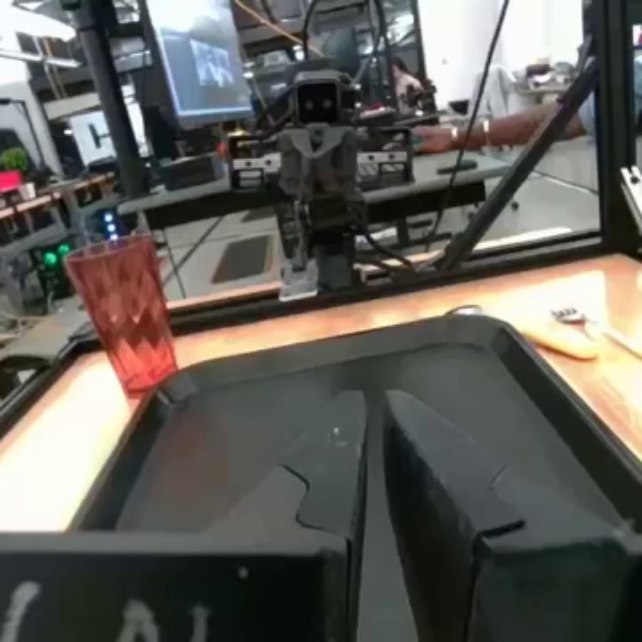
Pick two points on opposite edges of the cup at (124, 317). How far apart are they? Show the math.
Physical span ≈ 7.3 cm
Endpoints: (95, 325), (166, 307)
Apparent span = √((166 − 95)² + (325 − 307)²) = 73 px
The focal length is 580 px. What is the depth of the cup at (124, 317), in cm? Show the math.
Depth = focal length × physical span ÷ apparent span = 580 × 7.3 ÷ 73 = 58.0 cm
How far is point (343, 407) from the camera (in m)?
0.10
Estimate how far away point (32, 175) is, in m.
5.13
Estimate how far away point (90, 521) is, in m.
0.39
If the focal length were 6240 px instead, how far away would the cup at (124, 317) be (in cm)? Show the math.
Depth = focal length × physical span ÷ apparent span = 6240 × 7.3 ÷ 73 = 624.0 cm
